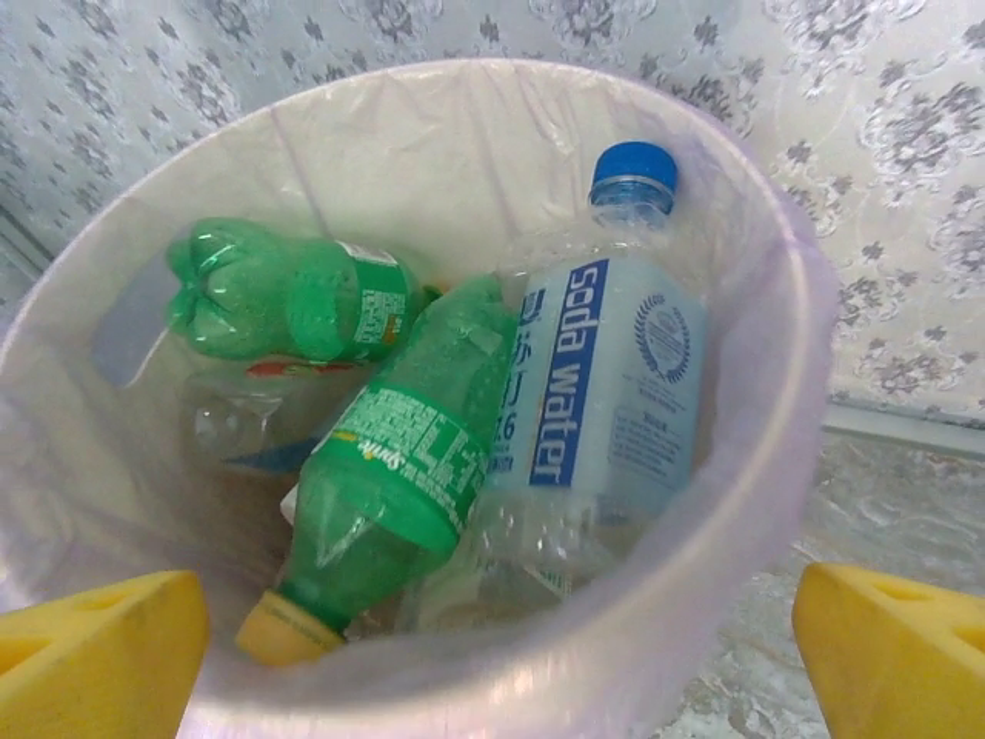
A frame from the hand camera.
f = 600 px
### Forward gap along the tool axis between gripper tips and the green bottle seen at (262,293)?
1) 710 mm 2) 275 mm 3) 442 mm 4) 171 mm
4

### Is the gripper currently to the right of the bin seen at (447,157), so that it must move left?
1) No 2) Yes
2

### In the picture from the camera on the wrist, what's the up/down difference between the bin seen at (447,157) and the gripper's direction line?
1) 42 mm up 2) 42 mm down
1

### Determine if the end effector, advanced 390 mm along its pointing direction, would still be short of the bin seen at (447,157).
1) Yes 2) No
2

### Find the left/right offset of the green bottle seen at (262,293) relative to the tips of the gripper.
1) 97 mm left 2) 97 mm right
1

